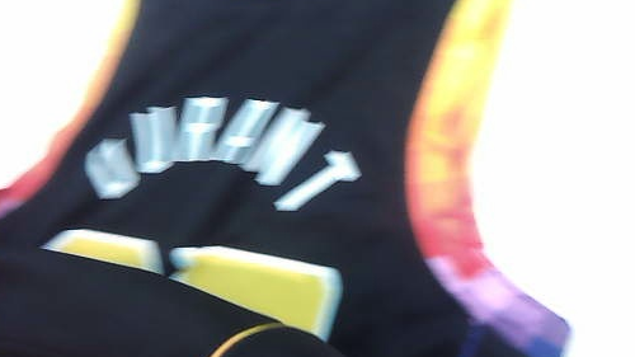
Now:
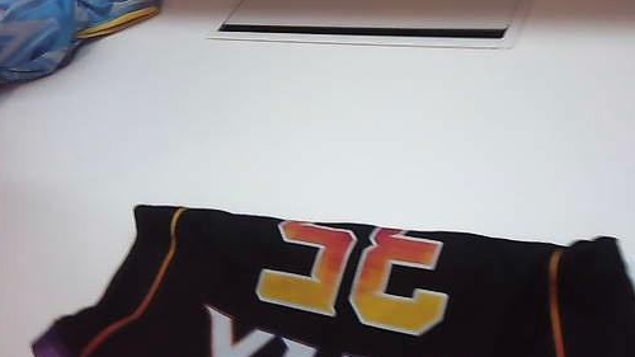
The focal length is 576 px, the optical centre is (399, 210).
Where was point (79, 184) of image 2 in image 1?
out of view
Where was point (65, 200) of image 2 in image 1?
out of view
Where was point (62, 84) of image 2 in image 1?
out of view
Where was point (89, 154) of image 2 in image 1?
out of view
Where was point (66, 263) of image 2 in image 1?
out of view
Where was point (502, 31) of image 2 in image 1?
out of view
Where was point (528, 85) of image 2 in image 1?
out of view
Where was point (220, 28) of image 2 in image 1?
out of view
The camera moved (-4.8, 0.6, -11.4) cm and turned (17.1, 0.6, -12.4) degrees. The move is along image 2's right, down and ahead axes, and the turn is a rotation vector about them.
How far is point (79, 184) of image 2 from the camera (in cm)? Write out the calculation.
Match in image 1: out of view, so can't triangulate
Depth by eye ≈ 61.2 cm
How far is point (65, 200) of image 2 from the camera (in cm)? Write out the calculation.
Match in image 1: out of view, so can't triangulate
Depth by eye ≈ 60.0 cm
